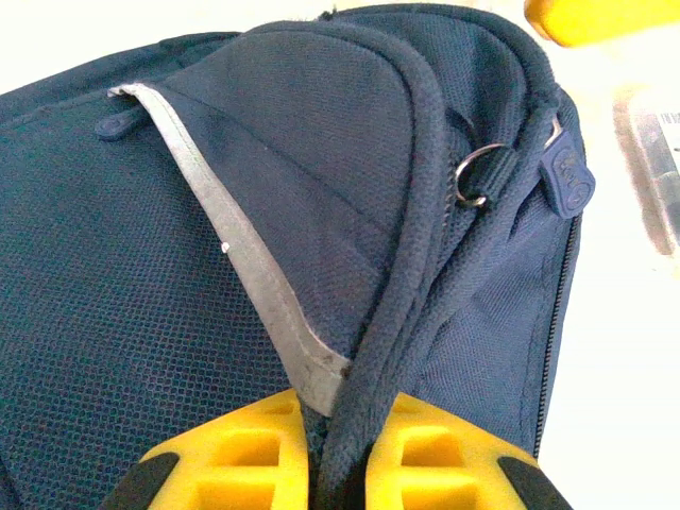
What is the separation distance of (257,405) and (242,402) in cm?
4.5

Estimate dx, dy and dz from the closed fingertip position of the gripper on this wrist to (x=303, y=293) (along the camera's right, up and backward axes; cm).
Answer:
(-0.8, 2.6, -0.2)

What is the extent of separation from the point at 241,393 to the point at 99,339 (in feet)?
0.18

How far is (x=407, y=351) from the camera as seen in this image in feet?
0.26

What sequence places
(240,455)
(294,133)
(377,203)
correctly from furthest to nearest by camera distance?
(294,133)
(377,203)
(240,455)

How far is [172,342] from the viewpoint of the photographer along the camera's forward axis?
0.13 meters

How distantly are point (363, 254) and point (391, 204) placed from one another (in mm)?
13

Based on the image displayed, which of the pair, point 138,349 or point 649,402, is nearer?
point 138,349

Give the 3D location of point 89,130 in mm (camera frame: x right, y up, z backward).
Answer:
(-117, 62, -199)

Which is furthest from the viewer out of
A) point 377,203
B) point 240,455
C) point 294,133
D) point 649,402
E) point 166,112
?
point 649,402

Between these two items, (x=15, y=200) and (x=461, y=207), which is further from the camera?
(x=15, y=200)

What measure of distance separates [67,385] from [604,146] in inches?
12.29

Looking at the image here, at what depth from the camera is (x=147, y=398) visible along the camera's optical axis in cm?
12.6

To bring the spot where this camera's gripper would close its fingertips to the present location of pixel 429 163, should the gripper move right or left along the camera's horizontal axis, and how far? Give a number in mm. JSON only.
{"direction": "right", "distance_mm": 21}

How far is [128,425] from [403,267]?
0.323ft

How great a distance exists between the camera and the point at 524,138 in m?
0.11

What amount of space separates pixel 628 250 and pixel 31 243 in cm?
29.2

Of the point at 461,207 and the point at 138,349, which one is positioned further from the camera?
the point at 138,349

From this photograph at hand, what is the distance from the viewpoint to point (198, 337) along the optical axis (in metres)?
0.13

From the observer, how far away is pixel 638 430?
7.49 inches

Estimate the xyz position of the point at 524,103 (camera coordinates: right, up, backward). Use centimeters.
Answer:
(5.1, 4.1, -11.0)

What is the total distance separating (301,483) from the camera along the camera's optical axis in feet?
0.19

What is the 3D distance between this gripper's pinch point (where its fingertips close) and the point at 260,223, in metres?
0.05

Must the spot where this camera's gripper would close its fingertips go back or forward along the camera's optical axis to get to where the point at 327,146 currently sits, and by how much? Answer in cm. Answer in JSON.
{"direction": "forward", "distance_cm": 2.1}

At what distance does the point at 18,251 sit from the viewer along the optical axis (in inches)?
6.25

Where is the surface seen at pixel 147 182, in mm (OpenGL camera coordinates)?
(-77, 32, -172)

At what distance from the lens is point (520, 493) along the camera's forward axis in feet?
0.18
